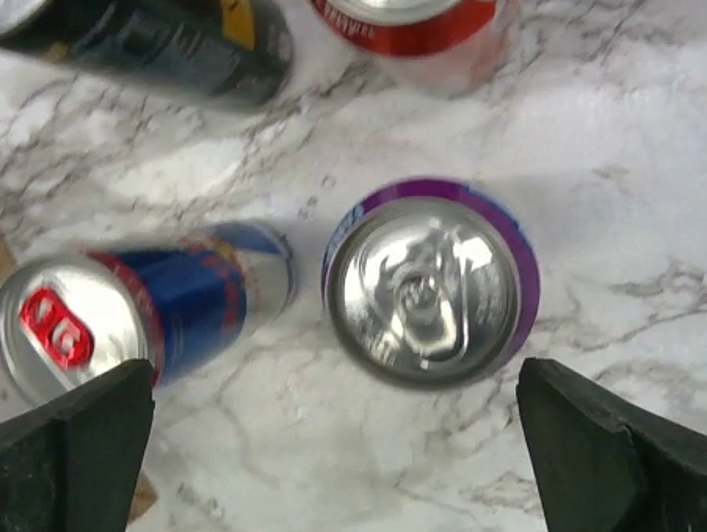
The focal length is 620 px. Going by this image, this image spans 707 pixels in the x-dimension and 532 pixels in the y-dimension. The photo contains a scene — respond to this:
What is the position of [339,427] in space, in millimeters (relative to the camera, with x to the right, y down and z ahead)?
(-7, 80, 305)

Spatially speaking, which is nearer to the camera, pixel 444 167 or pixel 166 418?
pixel 444 167

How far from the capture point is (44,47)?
0.159 metres

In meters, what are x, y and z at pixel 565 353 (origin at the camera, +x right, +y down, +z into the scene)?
(0.096, 0.040, 0.275)

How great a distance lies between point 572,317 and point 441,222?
13.3 cm

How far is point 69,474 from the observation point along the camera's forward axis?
10.3 centimetres

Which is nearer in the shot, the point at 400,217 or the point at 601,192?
the point at 400,217

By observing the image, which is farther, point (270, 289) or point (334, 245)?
point (270, 289)

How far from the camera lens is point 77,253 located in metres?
0.172

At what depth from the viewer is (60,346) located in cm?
17.5

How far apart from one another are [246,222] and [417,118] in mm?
91

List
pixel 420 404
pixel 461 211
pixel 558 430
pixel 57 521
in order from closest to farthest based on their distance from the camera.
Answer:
pixel 57 521 → pixel 558 430 → pixel 461 211 → pixel 420 404

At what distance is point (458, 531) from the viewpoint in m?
0.299

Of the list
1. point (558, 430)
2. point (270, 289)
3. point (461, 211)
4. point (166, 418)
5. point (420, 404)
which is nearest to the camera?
point (558, 430)

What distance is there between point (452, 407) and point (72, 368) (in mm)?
175

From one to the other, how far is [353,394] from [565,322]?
10.5 cm

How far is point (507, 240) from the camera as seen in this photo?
0.537ft

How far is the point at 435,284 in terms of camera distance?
168mm

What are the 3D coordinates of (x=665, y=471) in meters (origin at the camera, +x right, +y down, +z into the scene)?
(0.042, 0.027, 0.080)

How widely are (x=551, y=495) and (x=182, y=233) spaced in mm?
232

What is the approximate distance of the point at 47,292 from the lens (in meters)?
0.174

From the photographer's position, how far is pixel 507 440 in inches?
11.28

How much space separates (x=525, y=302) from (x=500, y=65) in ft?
0.444
